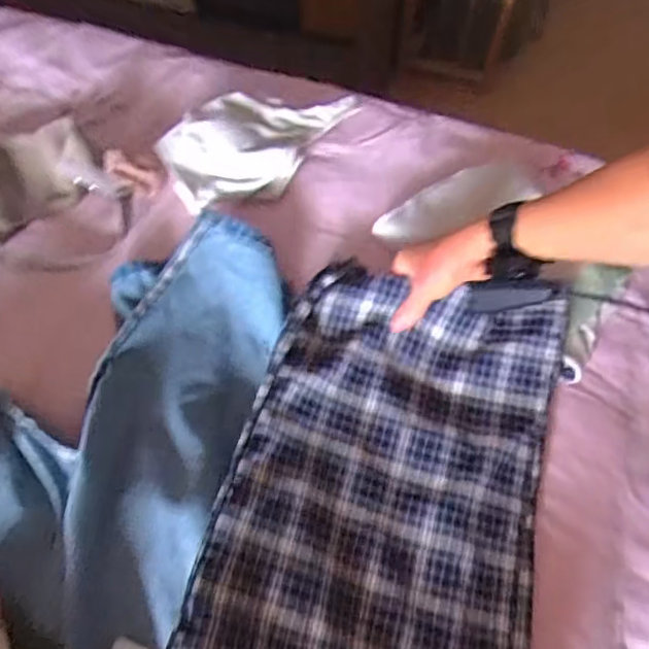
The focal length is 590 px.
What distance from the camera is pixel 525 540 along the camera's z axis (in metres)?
0.539

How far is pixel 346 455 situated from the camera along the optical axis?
0.548 meters

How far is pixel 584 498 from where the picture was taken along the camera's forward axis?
0.581 m

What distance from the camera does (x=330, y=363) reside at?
22.65 inches

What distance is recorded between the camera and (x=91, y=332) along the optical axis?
65.1cm

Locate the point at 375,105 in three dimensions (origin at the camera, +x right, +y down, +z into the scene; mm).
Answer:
(67, -290, 787)

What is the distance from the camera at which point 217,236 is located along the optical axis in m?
0.653

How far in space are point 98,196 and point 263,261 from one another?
231 mm

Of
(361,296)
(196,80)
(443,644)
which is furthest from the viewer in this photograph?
(196,80)

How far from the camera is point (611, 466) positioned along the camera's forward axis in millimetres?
604

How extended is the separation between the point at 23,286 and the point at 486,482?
0.526m

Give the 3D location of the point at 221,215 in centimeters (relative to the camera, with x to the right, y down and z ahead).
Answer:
(-11.4, -12.1, 66.2)

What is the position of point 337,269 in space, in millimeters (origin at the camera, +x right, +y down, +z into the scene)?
(14, -60, 643)

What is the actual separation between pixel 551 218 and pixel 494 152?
35.6 cm

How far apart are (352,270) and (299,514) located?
0.264 metres

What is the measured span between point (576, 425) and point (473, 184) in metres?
0.288

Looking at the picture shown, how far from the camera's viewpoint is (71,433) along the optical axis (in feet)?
2.131

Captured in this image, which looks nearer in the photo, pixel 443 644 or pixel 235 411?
pixel 443 644

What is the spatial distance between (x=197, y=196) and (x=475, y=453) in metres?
0.412

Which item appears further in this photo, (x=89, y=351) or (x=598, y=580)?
(x=89, y=351)

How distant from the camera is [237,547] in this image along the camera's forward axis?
475mm

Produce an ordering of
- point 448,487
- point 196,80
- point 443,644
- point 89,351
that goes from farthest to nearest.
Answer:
point 196,80, point 89,351, point 448,487, point 443,644

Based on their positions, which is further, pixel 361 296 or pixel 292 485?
pixel 361 296
